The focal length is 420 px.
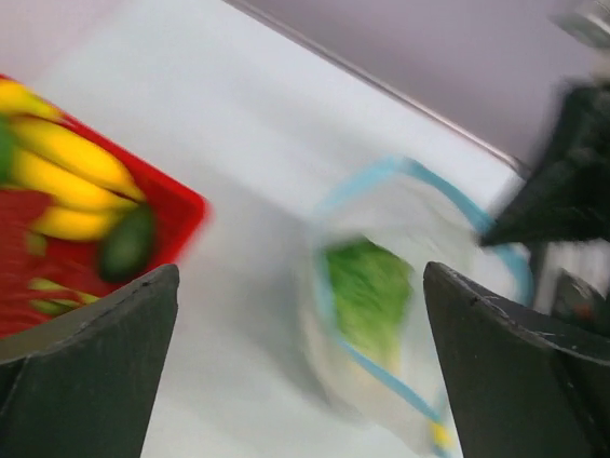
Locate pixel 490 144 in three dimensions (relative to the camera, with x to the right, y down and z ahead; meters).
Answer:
(0.304, -0.140, 0.685)

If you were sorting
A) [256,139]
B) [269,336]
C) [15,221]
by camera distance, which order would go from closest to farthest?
[15,221], [269,336], [256,139]

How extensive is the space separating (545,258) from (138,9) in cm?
68.8

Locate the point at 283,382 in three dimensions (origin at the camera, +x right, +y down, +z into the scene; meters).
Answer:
(-0.024, 0.168, 0.467)

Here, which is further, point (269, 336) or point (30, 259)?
point (269, 336)

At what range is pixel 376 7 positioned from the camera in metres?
0.557

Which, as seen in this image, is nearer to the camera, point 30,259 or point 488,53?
point 30,259

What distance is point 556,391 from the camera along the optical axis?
2.86 inches

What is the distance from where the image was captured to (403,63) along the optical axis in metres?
0.614

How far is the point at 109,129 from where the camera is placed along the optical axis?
1.703ft

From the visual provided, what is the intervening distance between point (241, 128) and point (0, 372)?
20.99 inches

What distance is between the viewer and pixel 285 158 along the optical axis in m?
0.572

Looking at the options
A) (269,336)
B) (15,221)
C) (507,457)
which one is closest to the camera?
(507,457)

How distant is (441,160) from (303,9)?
300 mm

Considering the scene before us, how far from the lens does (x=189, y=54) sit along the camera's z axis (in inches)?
23.12

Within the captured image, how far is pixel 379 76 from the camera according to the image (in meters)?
0.649

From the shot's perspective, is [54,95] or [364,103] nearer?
[54,95]

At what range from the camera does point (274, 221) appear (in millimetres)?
535

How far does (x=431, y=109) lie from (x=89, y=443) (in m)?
0.676

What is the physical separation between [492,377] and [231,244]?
43.3 centimetres

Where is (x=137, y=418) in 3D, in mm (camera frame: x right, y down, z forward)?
(-45, 51, 114)

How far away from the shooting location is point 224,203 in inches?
20.72

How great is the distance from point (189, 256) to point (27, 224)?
0.164 metres
